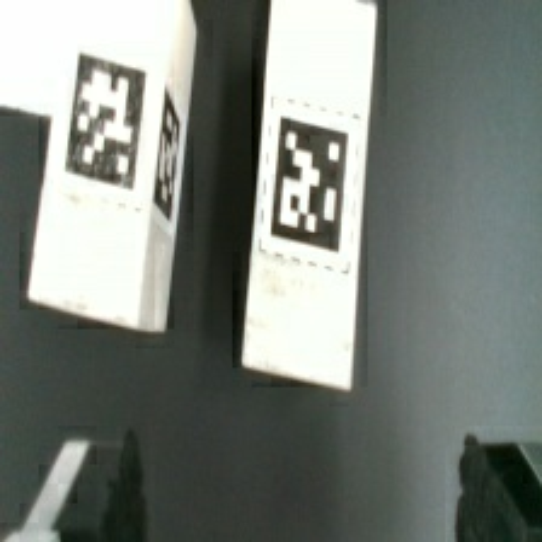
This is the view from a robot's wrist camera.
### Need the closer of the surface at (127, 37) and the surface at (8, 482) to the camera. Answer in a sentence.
Comparing the surface at (127, 37) and the surface at (8, 482), the smaller distance from the camera belongs to the surface at (127, 37).

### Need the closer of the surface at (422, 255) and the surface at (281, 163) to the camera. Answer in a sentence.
Comparing the surface at (422, 255) and the surface at (281, 163), the smaller distance from the camera belongs to the surface at (281, 163).

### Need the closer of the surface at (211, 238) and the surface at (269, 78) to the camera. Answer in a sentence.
Comparing the surface at (211, 238) and the surface at (269, 78), the smaller distance from the camera belongs to the surface at (269, 78).

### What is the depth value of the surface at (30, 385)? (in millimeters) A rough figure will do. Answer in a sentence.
The surface at (30, 385) sits 132 mm from the camera.

